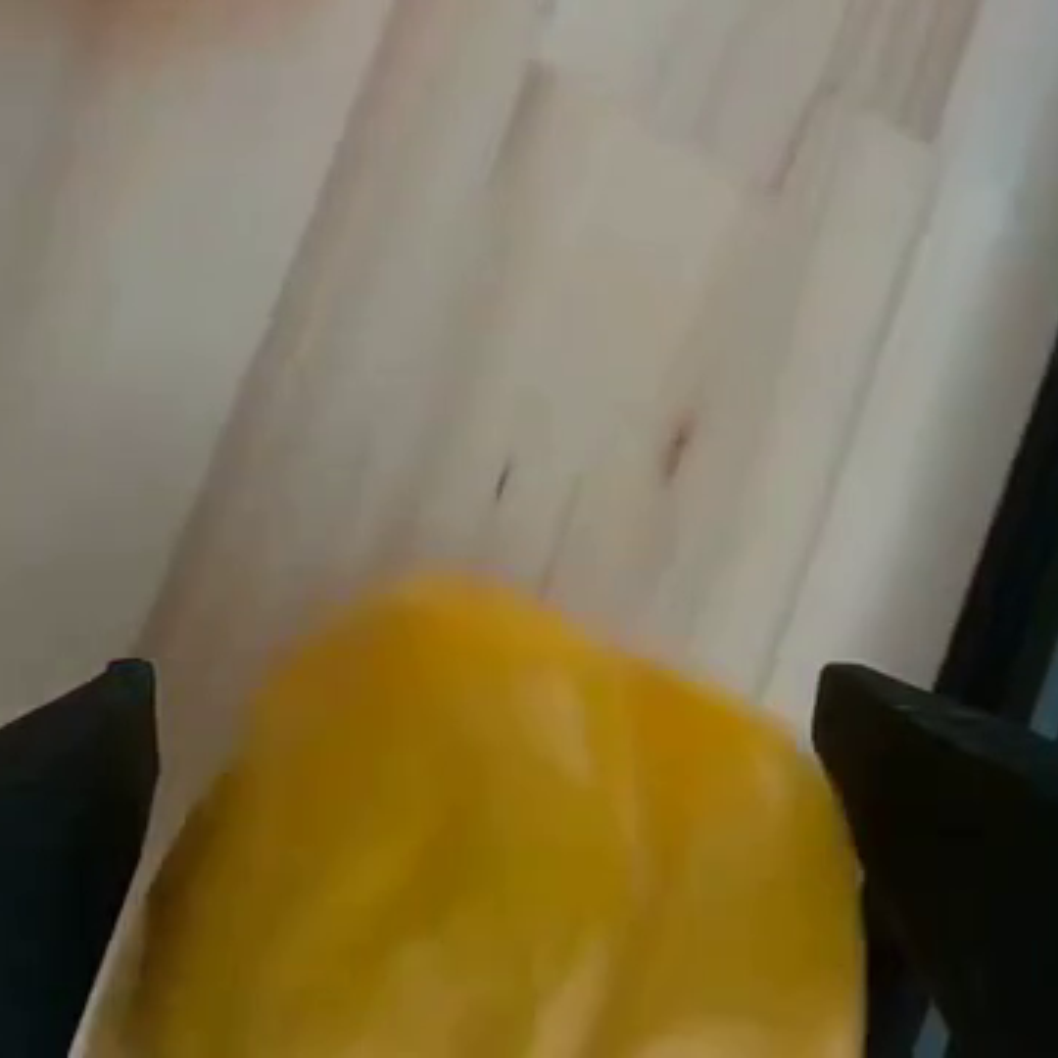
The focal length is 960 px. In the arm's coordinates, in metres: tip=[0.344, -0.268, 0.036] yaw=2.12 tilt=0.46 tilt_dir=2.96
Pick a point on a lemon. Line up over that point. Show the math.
Lemon: at (492, 824)
Going straight down, the gripper lands at: (506, 695)
Gap right in the picture ≈ -0.005 m
Gap up in the picture ≈ -0.012 m
Picture right, in the arm's axes = (cos(yaw), sin(yaw)) = (cos(2.12), sin(2.12)) = (-0.522, 0.853)
Picture up, in the arm's axes = (-sin(yaw), cos(yaw)) = (-0.853, -0.522)
Move = gap right * picture right + gap up * picture up = -0.005 * (-0.522, 0.853) + (-0.012) * (-0.853, -0.522) = (0.013, 0.002) m
Target = tip + move = (0.344, -0.268) + (0.013, 0.002) = (0.357, -0.266) m
Distance to move = sqrt(0.013^2 + 0.002^2) = 0.013 m
Lined up before moving (within 0.02 m)? 0.013 < 0.02, so yes
